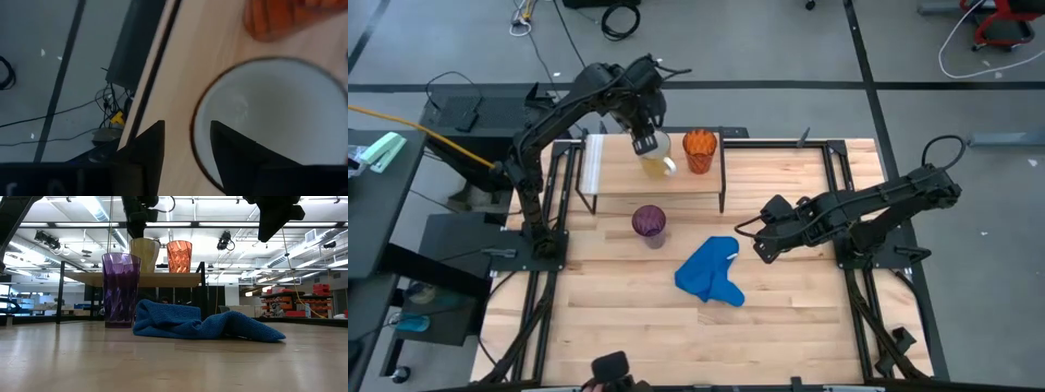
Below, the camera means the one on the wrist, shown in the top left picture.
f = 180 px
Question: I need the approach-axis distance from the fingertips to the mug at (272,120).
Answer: 3 inches

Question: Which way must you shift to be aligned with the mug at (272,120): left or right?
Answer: right

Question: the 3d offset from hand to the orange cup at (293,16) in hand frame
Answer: right 3 inches, up 3 inches, forward 1 inch

